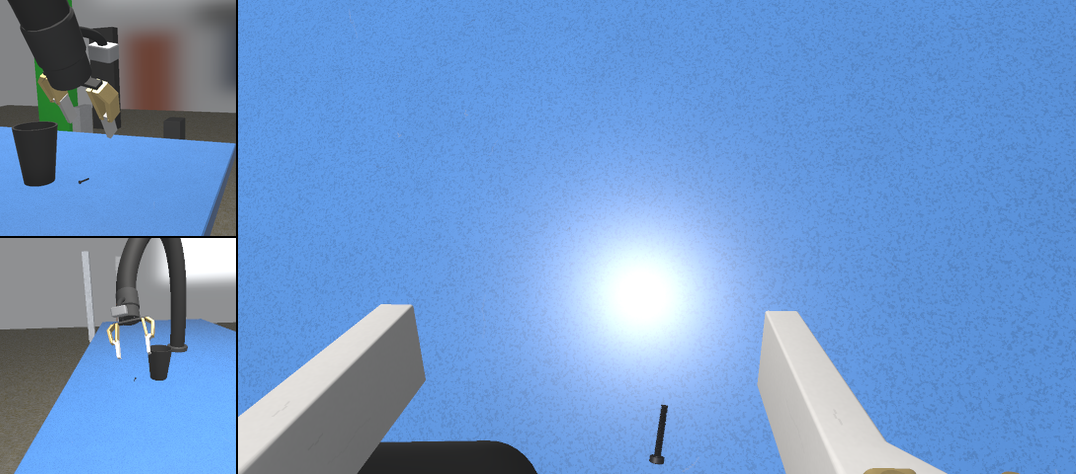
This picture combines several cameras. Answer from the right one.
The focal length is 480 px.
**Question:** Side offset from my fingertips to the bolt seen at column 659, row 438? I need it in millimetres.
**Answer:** Around 16 millimetres to the right.

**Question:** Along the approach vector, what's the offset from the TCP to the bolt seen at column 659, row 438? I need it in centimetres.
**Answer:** About 5.1 centimetres, forward only.

